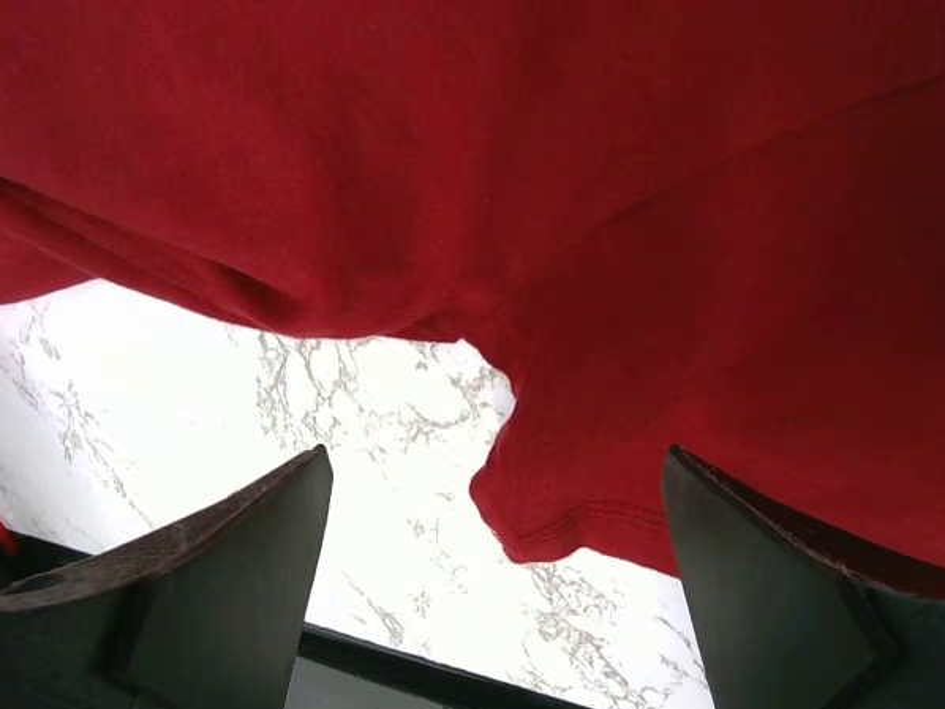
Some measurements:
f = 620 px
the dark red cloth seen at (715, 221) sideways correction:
right: 4.8 centimeters
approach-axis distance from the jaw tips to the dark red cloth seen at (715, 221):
3.1 centimeters
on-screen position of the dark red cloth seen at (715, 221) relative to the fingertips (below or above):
above
